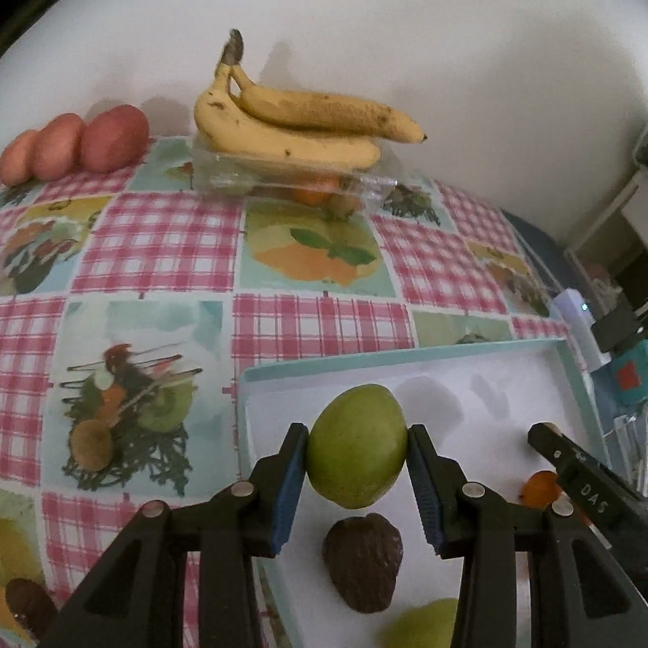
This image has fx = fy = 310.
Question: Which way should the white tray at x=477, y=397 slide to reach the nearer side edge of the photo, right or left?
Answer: Right

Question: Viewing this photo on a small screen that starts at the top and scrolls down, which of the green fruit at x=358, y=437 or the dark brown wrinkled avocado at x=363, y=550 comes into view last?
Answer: The dark brown wrinkled avocado

